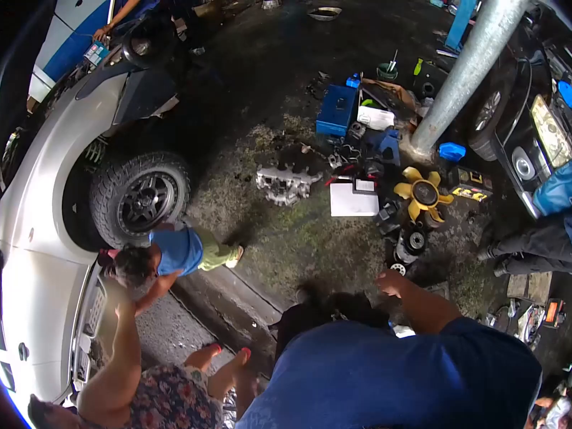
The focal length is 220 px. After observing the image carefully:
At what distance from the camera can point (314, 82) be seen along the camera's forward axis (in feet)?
5.792

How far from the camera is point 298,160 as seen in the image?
1.480 m

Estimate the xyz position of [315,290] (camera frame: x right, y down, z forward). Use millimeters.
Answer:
(181, 479, 1330)

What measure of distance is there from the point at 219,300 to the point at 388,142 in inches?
63.19

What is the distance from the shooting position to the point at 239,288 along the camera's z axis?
144.1 centimetres

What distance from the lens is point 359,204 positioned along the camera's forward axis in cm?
136.2

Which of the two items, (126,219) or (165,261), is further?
(126,219)

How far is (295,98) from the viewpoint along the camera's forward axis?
172.0cm

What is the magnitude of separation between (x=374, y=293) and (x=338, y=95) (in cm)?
145.7

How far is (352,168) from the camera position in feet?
4.658

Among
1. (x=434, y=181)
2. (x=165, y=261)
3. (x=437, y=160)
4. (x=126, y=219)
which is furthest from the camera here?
(x=437, y=160)

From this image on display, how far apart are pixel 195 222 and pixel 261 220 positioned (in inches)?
20.32

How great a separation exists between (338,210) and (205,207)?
3.154 ft

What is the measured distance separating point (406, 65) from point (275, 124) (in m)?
1.412

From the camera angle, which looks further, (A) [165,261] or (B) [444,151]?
(B) [444,151]

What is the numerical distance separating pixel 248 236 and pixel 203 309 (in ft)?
2.233

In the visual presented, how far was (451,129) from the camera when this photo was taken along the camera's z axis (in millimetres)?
1410

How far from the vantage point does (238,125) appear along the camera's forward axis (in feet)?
5.979

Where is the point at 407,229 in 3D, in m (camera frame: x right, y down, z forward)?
(0.762, 0.089, 1.232)

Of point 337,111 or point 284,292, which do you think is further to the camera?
point 337,111

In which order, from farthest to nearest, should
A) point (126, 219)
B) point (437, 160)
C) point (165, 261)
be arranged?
point (437, 160) > point (126, 219) > point (165, 261)

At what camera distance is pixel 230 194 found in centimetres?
158.0

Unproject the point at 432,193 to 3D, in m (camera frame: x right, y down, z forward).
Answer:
(0.973, -0.151, 1.232)
